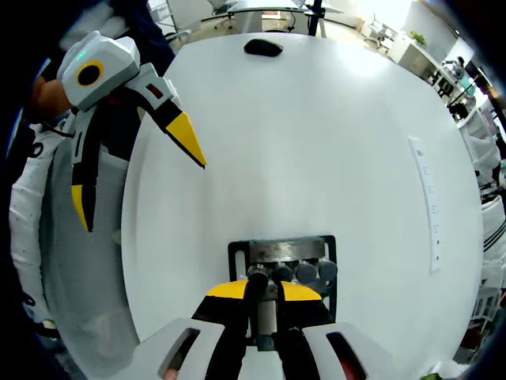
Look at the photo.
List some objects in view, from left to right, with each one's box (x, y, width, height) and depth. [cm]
- metal cylinder: [247, 264, 22, 27], 13.6 cm
- metal cylinder: [257, 300, 20, 36], 16.2 cm
- metal cylinder: [270, 262, 23, 21], 14.0 cm
- metal cylinder: [295, 260, 22, 24], 13.6 cm
- metal cylinder: [317, 258, 21, 23], 13.7 cm

